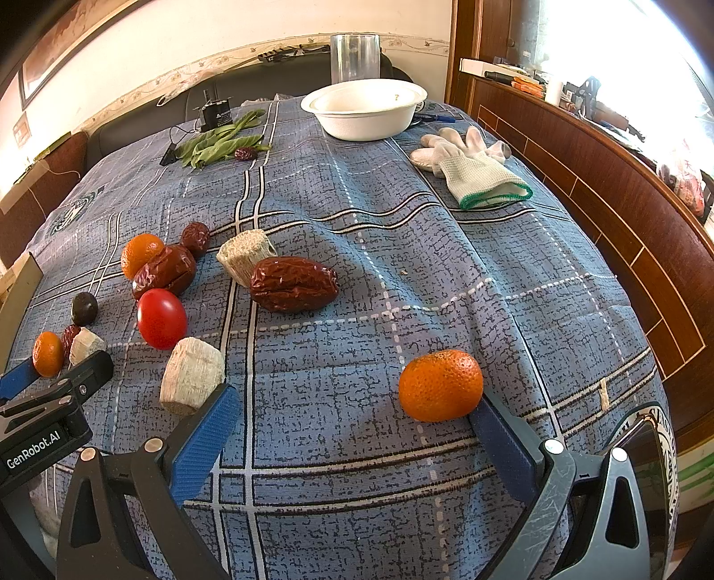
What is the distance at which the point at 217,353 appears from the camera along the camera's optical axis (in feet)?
0.353

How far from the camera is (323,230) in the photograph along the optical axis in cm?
16.5

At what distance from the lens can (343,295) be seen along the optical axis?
0.143 metres

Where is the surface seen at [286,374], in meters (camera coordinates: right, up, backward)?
(-0.029, -0.030, -0.118)

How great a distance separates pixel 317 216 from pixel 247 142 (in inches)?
7.42

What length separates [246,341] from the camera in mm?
128

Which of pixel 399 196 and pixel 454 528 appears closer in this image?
pixel 454 528

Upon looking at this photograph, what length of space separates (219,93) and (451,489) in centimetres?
144.5

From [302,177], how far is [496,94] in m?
0.786

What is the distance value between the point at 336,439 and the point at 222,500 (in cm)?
5.6

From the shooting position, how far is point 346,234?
0.174 metres

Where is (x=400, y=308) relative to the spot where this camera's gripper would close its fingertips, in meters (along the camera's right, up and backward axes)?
(0.022, 0.036, -0.003)

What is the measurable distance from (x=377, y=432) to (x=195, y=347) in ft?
0.273

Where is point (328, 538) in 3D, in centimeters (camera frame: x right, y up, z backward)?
(-0.9, -8.6, -7.5)

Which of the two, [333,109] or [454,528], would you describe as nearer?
[454,528]

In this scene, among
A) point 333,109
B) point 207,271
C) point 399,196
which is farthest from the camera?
point 333,109

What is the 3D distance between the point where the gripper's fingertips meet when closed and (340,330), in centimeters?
2.7

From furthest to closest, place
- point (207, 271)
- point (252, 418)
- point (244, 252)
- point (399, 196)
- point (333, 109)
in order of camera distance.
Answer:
point (333, 109) → point (399, 196) → point (207, 271) → point (244, 252) → point (252, 418)

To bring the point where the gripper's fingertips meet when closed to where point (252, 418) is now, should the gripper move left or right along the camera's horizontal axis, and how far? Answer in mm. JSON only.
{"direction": "left", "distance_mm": 44}

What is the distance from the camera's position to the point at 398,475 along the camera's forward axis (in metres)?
0.090

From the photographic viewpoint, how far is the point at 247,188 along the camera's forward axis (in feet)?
0.710

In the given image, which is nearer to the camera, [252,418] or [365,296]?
[252,418]

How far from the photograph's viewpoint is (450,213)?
19.0 centimetres

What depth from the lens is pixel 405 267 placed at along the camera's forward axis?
0.510 ft

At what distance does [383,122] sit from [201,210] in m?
0.201

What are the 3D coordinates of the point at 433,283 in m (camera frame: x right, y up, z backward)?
(0.044, 0.014, -0.145)

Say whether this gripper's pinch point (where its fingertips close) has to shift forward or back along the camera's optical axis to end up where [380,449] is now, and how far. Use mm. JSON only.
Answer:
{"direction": "back", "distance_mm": 32}
